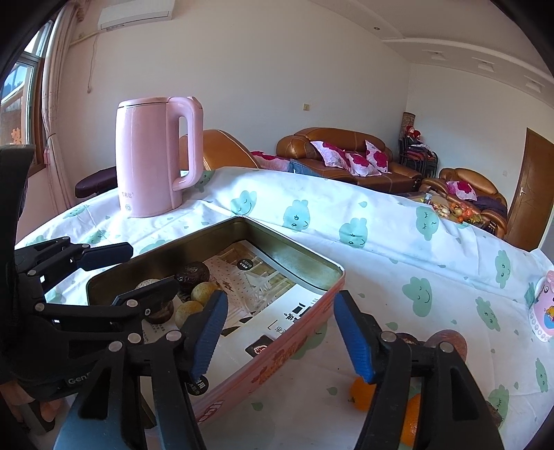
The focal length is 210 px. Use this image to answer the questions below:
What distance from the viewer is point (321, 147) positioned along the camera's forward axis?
2100mm

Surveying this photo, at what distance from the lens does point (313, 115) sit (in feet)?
7.846

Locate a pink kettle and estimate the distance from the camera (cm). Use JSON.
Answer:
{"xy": [158, 156], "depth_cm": 29.9}

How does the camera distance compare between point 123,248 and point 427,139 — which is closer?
point 123,248

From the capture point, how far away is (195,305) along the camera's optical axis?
162 mm

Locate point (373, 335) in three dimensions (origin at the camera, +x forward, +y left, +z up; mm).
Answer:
(74, -38, -40)

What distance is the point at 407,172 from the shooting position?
8.780 ft

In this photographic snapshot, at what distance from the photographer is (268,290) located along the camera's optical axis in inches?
8.36

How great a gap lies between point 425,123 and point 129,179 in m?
4.535

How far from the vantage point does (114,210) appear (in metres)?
0.338

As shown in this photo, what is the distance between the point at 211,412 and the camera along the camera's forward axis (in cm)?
8.9

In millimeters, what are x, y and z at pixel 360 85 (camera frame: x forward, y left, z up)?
(2456, -1234, 2334)

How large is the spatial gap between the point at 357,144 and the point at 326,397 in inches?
118.53

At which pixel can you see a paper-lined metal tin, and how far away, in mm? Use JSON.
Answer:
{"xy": [329, 265], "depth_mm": 191}

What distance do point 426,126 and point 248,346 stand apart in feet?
14.856

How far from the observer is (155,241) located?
267 mm

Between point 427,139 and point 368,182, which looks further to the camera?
point 427,139

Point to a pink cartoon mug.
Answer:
(544, 312)

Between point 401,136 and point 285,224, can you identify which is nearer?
point 285,224

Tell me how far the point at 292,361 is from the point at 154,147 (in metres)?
0.360
